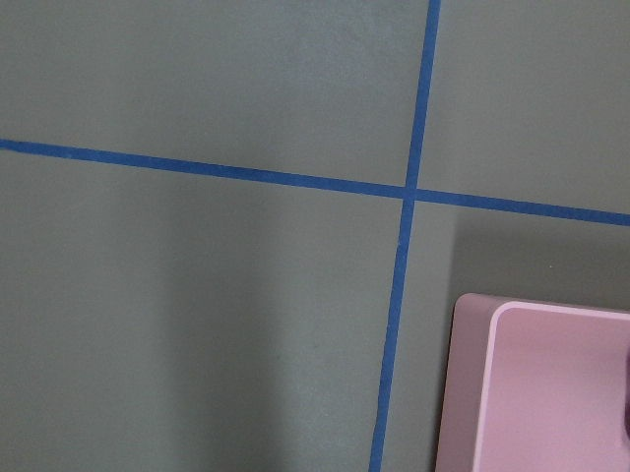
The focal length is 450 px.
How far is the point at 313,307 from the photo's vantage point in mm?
387

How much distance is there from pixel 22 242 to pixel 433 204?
351mm

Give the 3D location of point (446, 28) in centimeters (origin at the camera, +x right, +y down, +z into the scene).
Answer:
(11.0, -17.4, 38.3)

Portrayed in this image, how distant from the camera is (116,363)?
1.267ft

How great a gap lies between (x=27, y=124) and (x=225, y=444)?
321 millimetres

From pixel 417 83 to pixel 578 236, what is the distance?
0.189 meters

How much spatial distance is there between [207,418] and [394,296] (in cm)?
19.0

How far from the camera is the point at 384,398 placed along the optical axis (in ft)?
1.274

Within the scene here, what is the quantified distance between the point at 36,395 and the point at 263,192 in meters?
0.260

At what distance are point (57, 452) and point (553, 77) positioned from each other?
0.530m

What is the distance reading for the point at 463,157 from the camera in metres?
0.385

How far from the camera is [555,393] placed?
386 mm

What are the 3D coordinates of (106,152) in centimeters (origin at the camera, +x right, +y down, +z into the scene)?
(-17.7, -6.9, 38.4)

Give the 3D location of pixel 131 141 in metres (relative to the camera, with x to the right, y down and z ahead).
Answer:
(-0.156, -0.079, 0.384)

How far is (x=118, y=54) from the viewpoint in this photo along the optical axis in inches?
15.08

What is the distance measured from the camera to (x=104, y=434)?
387 mm

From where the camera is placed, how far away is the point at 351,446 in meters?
0.389

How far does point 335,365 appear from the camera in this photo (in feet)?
1.273
